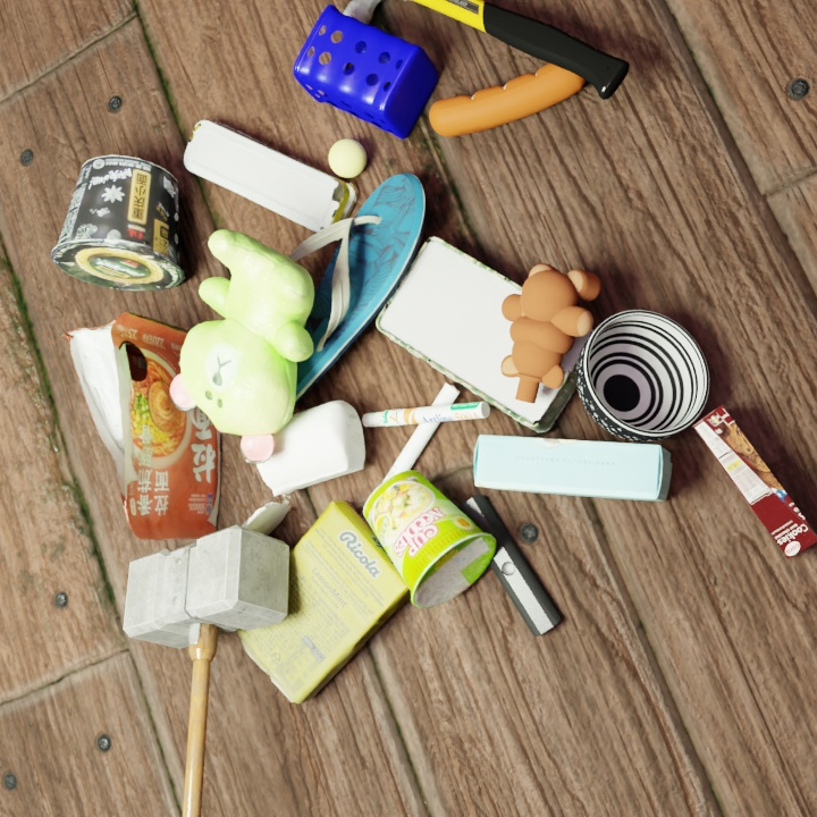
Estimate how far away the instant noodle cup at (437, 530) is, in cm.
100.3
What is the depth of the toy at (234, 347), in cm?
102.2
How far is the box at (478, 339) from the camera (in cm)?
102.7
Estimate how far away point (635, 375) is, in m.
0.927
